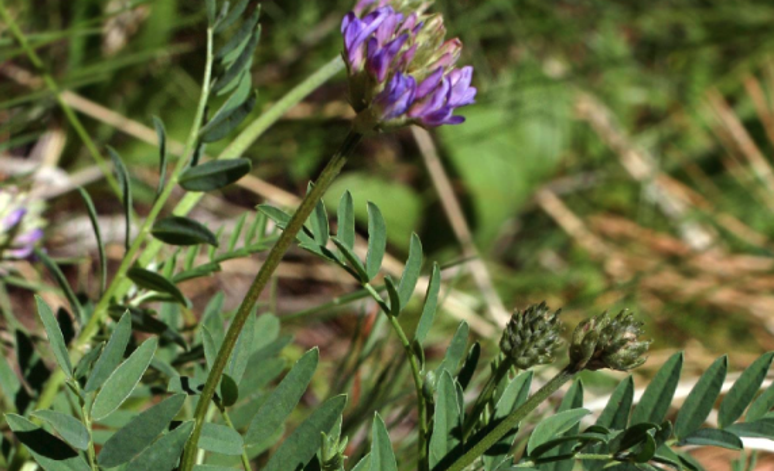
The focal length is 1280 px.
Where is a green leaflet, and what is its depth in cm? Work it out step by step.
Location: (98, 237)
Edge pixels: (83, 188), (103, 291)
Size in the image = sqrt((103 - 83)**2 + (291 - 188)**2) = 105 px
True size ~ 2.0 cm
Depth = focal length * true size / size in the image = 1280 * 2.0 / 105 = 24.4 cm
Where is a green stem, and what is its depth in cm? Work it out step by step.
Location: (138, 240)
Edge pixels: (46, 408), (211, 31)
Size in the image = sqrt((211 - 46)**2 + (408 - 31)**2) = 412 px
True size ~ 7.9 cm
Depth = focal length * true size / size in the image = 1280 * 7.9 / 412 = 24.5 cm
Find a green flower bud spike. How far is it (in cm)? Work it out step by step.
Location: (608, 343)
Edge pixels: (570, 348), (648, 340)
Size in the image = sqrt((648 - 570)**2 + (348 - 340)**2) = 78 px
True size ~ 1.3 cm
Depth = focal length * true size / size in the image = 1280 * 1.3 / 78 = 21.3 cm
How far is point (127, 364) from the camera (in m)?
0.206
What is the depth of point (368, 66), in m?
0.210
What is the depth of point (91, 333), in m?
0.248
